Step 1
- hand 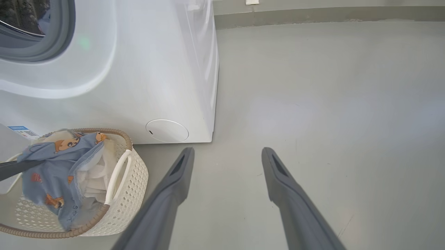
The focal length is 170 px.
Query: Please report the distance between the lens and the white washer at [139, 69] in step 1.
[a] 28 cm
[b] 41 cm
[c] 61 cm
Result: a
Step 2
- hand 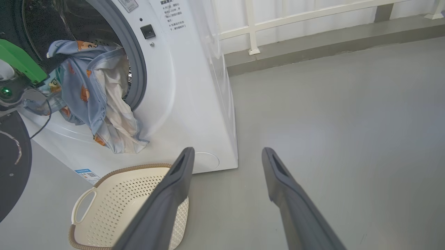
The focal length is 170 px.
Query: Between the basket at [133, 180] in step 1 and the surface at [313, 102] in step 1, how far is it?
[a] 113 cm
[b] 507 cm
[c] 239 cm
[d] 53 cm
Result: d
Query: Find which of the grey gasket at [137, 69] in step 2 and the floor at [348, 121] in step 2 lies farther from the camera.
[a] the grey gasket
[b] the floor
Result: b
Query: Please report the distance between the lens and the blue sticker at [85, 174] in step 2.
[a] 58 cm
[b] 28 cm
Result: a
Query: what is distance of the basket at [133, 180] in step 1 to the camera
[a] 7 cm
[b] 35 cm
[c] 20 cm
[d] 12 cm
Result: b
